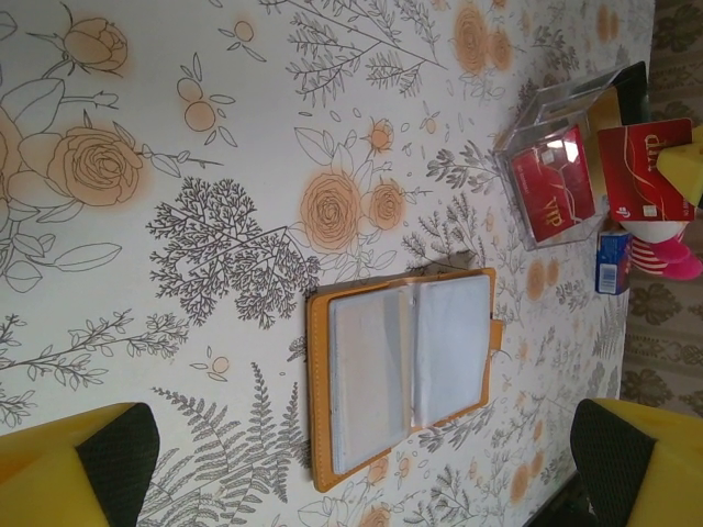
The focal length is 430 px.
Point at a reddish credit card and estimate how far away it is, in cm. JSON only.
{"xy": [640, 194], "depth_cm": 31.5}
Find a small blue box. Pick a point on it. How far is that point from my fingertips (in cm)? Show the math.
Where the fingertips would meet: at (363, 420), depth ≈ 9.4 cm
Small blue box: at (613, 253), depth ≈ 50.6 cm
Ahead = object depth - fingertip depth = 50.6 - 9.4 = 41.2 cm
Right of the fingertips ≈ 30.6 cm
Down from the fingertips ≈ -4.8 cm
Total distance = √(ahead² + right² + down²) = √(41.2² + 30.6² + (-4.8)²) = 51.5 cm
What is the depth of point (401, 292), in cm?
24.9
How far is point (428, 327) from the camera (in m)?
0.26
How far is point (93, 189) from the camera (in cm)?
14.4
